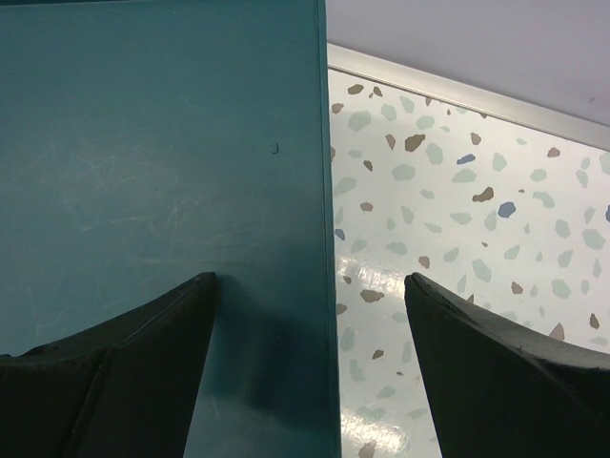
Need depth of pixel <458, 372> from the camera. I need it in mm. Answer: About 93 mm
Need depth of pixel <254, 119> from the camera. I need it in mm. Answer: About 156 mm
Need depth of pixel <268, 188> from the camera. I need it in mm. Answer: About 155 mm
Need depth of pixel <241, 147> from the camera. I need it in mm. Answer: About 156 mm
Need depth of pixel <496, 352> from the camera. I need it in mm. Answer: About 75 mm
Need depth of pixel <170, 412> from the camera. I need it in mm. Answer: About 101 mm
